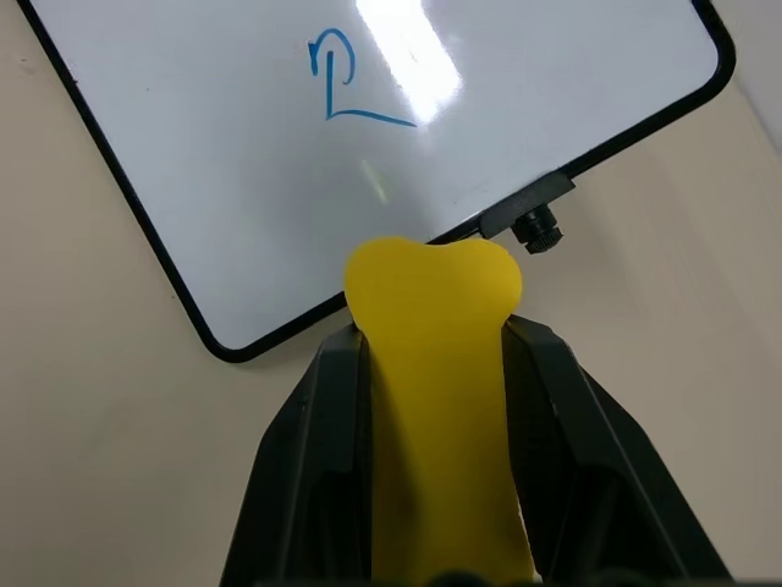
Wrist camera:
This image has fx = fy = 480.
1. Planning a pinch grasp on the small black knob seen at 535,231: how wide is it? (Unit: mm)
13 millimetres
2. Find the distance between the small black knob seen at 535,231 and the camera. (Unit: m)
0.16 metres
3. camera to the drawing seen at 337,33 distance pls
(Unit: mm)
166 millimetres
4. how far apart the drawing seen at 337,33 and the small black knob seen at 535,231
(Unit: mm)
96 millimetres
